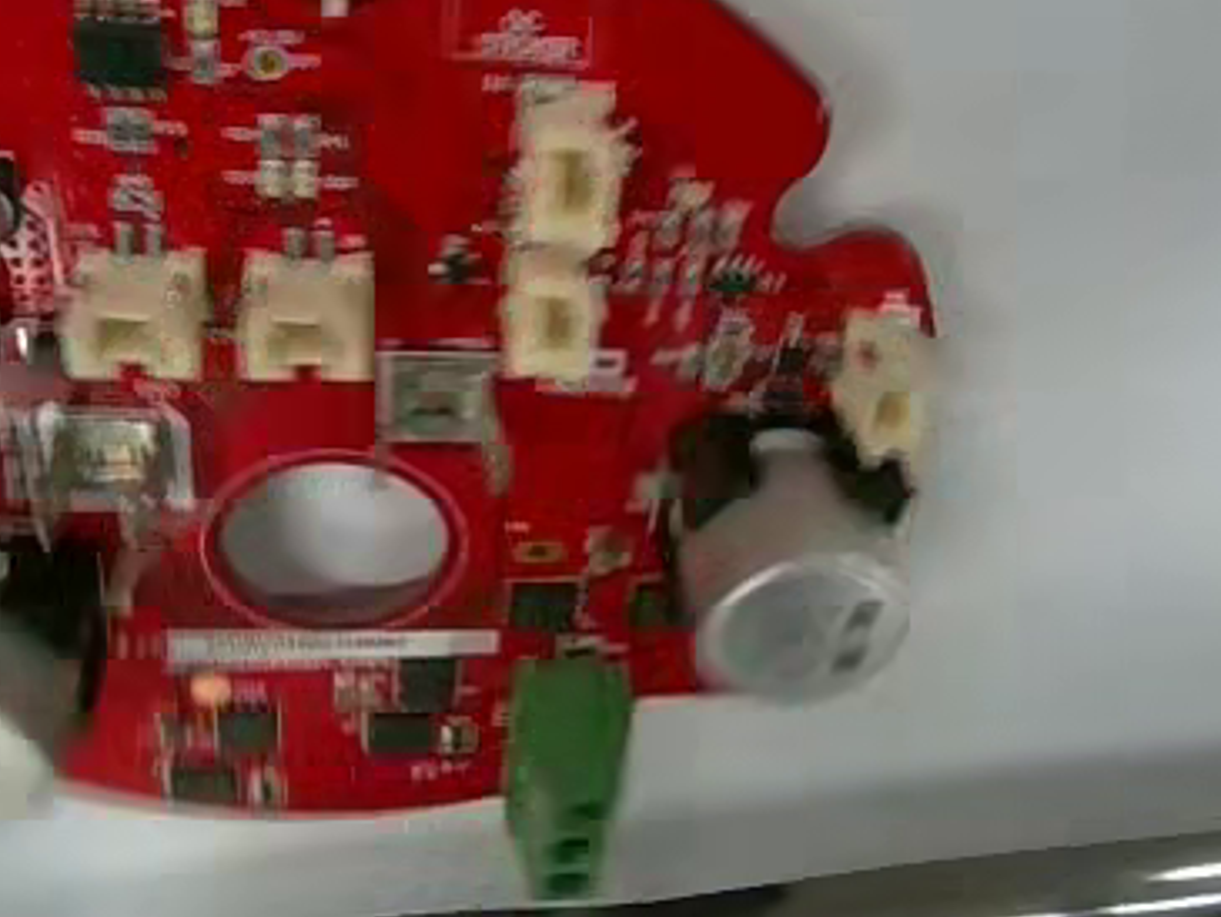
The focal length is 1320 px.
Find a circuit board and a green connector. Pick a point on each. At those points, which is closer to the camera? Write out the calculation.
Circuit board: at (493, 225), depth ≈ 8.9 cm
Green connector: at (567, 737), depth ≈ 11.3 cm
Depths: 8.9 < 11.3
Closer: circuit board
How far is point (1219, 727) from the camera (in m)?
0.132
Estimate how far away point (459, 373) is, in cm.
9.6
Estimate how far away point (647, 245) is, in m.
0.091
